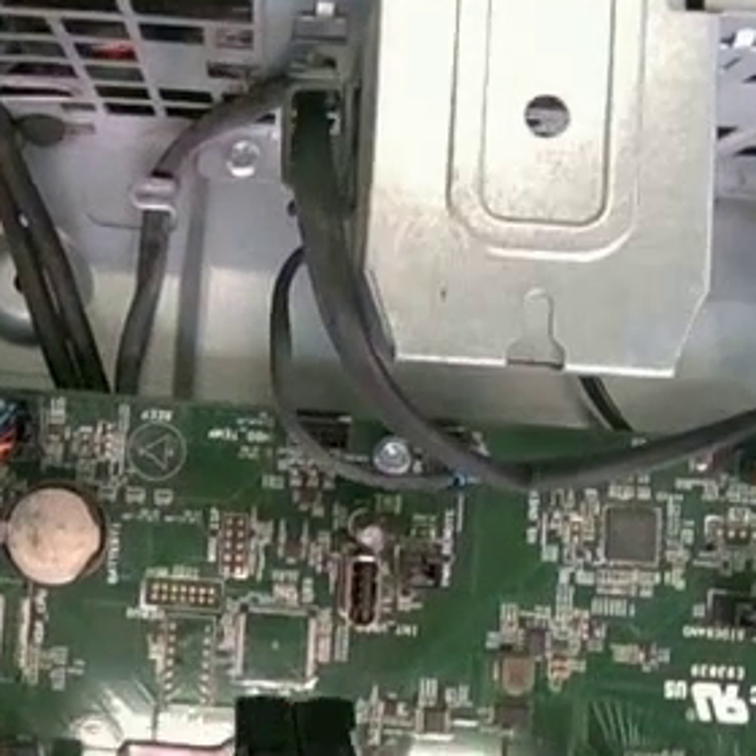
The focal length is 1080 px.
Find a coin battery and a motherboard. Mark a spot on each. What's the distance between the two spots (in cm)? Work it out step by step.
Coin battery: at (55, 530), depth ≈ 22.4 cm
Motherboard: at (584, 587), depth ≈ 22.7 cm
Offset across the image ≈ 11.3 cm
Depth offset = 22.7 - 22.4 = 0.3 cm
Distance = sqrt(offset across the image^2 + depth offset^2) = sqrt(11.3^2 + 0.3^2) = 11.3 cm
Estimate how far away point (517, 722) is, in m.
0.226
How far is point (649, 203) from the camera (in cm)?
15.0
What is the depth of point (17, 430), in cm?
21.5
